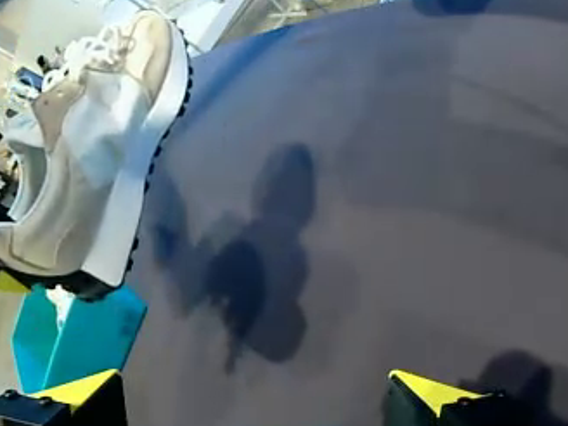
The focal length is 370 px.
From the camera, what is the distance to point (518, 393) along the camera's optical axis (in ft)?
0.78

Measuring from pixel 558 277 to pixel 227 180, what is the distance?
50.5 centimetres

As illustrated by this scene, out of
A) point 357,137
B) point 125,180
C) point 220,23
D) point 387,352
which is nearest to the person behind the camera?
point 125,180

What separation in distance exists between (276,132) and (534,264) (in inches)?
16.92

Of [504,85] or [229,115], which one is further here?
[229,115]

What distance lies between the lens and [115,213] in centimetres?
26.1

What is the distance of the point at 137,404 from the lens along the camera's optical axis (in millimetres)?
515

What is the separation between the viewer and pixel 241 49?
82.5 cm

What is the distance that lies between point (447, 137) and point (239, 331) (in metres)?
0.35

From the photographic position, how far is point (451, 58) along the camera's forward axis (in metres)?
0.43

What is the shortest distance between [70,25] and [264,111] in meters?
5.53

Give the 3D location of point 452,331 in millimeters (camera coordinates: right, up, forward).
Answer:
(158, -106, 301)

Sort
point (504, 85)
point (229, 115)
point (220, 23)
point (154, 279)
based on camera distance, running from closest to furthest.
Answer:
1. point (504, 85)
2. point (154, 279)
3. point (229, 115)
4. point (220, 23)

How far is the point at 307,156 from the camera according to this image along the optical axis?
0.52m

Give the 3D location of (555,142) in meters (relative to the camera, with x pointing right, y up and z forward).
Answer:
(0.287, 0.079, 0.304)

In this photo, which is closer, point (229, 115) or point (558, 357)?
point (558, 357)

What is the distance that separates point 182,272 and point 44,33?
6.15 metres

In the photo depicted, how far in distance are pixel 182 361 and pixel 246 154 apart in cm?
34.8

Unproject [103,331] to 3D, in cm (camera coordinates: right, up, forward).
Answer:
(-30.6, -19.9, 54.5)

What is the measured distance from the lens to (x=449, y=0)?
475 mm

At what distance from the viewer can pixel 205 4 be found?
329.8 centimetres

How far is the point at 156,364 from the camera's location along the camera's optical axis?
0.53 meters
